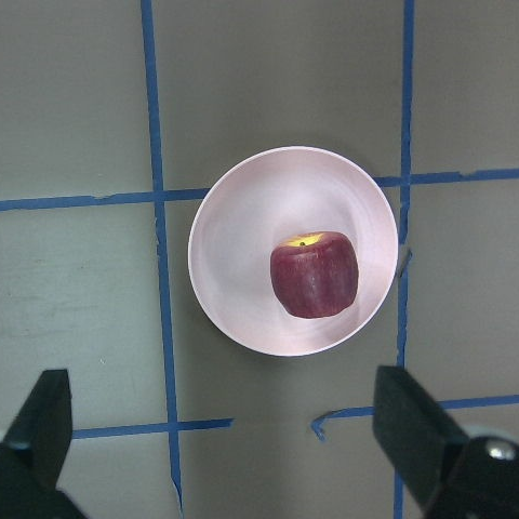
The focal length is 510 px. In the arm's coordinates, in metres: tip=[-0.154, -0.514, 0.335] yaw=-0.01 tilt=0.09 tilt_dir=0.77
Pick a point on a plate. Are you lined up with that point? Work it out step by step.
Plate: pixel (282, 194)
Going straight down, the gripper lands at: (183, 247)
Gap right in the image ≈ 0.096 m
Gap up in the image ≈ 0.050 m
Image right, in the arm's axes = (cos(yaw), sin(yaw)) = (cos(-0.01), sin(-0.01)) = (1.000, -0.010)
Image up, in the arm's axes = (-sin(yaw), cos(yaw)) = (0.010, 1.000)
Move = gap right × image right + gap up × image up = 0.096 × (1.000, -0.010) + 0.050 × (0.010, 1.000) = (0.097, 0.049) m
Target = tip + move = (-0.154, -0.514) + (0.097, 0.049) = (-0.057, -0.465) m
Length of the move = √(0.097² + 0.049²) = 0.109 m
Lined up (within 0.02 m)? 0.109 ≥ 0.02, so no
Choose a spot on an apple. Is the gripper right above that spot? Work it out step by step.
Apple: pixel (314, 269)
Going straight down, the gripper lands at: (183, 247)
Gap right in the image ≈ 0.106 m
Gap up in the image ≈ -0.011 m
Image right, in the arm's axes = (cos(yaw), sin(yaw)) = (cos(-0.01), sin(-0.01)) = (1.000, -0.010)
Image up, in the arm's axes = (-sin(yaw), cos(yaw)) = (0.010, 1.000)
Move = gap right × image right + gap up × image up = 0.106 × (1.000, -0.010) + (-0.011) × (0.010, 1.000) = (0.106, -0.012) m
Target = tip + move = (-0.154, -0.514) + (0.106, -0.012) = (-0.048, -0.526) m
Length of the move = √(0.106² + (-0.012)²) = 0.107 m
Lined up (within 0.02 m)? 0.107 ≥ 0.02, so no
